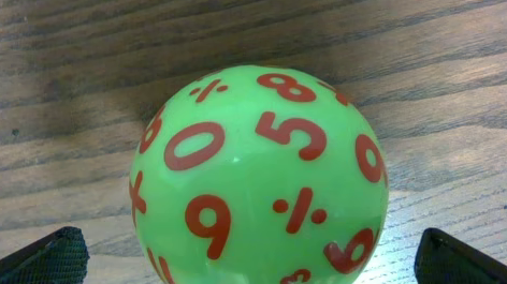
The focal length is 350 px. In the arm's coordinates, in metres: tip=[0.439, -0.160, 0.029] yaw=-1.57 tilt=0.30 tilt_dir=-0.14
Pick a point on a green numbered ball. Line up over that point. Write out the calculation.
Green numbered ball: at (260, 180)
Spot straight below the gripper: (242, 247)
Offset right in the picture ≈ 0.002 m
Offset up in the picture ≈ 0.028 m
Picture right, in the arm's axes = (cos(yaw), sin(yaw)) = (cos(-1.57), sin(-1.57)) = (0.001, -1.000)
Picture up, in the arm's axes = (-sin(yaw), cos(yaw)) = (1.000, 0.001)
Move = offset right * picture right + offset up * picture up = 0.002 * (0.001, -1.000) + 0.028 * (1.000, 0.001) = (0.028, -0.002) m
Goal = tip + move = (0.439, -0.160) + (0.028, -0.002) = (0.467, -0.162) m
Distance to move = sqrt(0.028^2 + (-0.002)^2) = 0.028 m
Lined up to begin with (within 0.02 m)? 0.028 >= 0.02, so no
